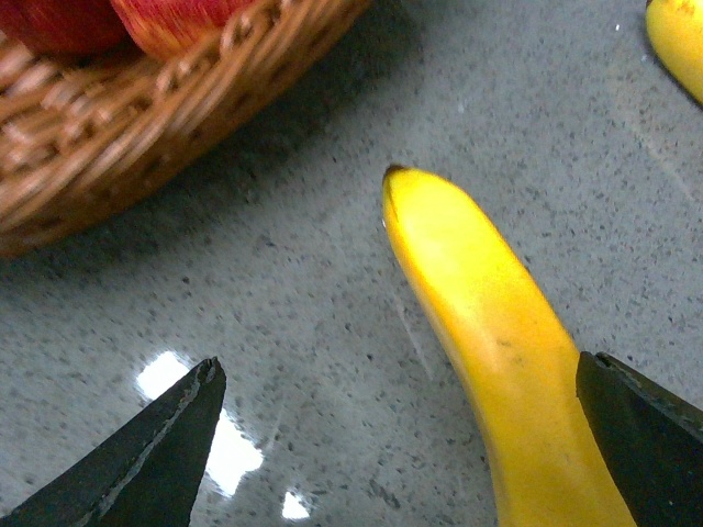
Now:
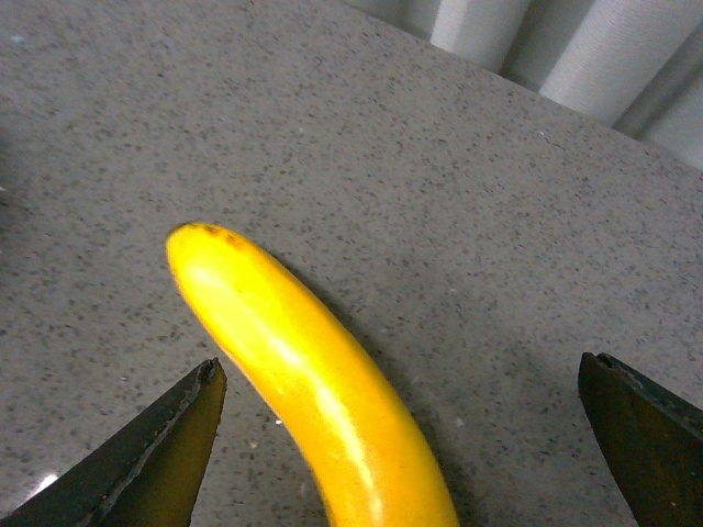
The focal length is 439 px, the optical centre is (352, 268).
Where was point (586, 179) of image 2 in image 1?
out of view
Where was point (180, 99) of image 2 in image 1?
out of view
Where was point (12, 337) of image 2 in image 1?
[495, 53]
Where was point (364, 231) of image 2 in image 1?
out of view
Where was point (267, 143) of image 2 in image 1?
out of view
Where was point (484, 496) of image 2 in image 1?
out of view
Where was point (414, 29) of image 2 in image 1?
out of view
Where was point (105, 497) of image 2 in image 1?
on the gripper
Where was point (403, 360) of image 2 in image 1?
out of view
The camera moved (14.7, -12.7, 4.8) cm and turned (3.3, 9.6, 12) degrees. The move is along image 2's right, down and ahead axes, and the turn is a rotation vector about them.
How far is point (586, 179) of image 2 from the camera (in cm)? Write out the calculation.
Match in image 1: out of view, so can't triangulate
Depth: about 22.1 cm
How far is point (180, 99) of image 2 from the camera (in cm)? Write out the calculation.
Match in image 1: out of view, so can't triangulate
Depth: about 22.9 cm
